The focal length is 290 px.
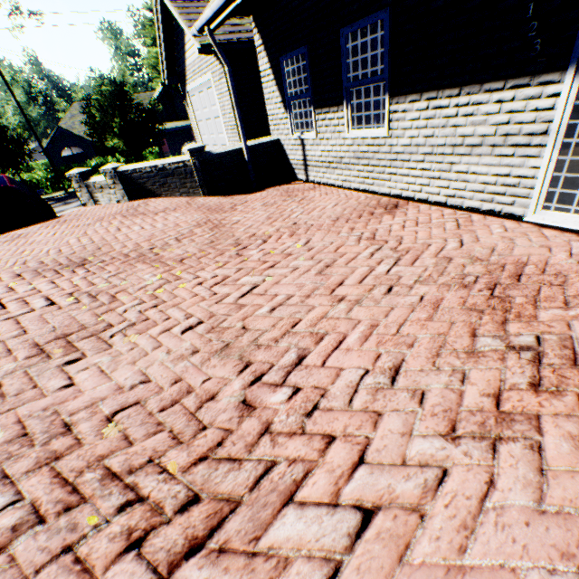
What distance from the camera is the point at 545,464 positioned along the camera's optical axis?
1.44 meters

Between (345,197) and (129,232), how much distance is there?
4177mm

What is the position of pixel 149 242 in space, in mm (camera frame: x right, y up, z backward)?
(-2359, 802, -4887)

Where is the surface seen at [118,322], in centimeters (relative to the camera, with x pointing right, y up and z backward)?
(-176, -34, -297)

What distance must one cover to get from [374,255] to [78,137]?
4097cm

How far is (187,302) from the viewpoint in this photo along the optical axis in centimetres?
317

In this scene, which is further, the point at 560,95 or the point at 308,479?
the point at 560,95

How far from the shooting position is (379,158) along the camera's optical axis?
204 inches

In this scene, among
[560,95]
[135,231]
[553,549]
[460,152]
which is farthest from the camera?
[135,231]

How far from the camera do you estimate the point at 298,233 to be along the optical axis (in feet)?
14.6

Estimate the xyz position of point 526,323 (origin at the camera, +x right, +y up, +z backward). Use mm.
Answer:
(1854, -265, -2260)

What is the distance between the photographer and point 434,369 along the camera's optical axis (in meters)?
2.01

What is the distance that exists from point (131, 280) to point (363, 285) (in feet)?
9.52

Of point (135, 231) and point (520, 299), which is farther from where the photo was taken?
point (135, 231)

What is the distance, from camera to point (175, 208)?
6.45 m

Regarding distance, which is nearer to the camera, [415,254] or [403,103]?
[415,254]

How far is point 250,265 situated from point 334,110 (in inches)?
154

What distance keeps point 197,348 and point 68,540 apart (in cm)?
134

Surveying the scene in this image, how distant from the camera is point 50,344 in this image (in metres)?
2.79

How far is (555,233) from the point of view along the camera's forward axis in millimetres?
3393

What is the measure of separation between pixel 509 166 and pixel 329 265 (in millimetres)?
2546

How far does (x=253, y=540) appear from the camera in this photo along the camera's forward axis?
1.35 m

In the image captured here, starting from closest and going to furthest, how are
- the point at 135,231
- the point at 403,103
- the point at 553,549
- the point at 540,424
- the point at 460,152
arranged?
the point at 553,549 < the point at 540,424 < the point at 460,152 < the point at 403,103 < the point at 135,231
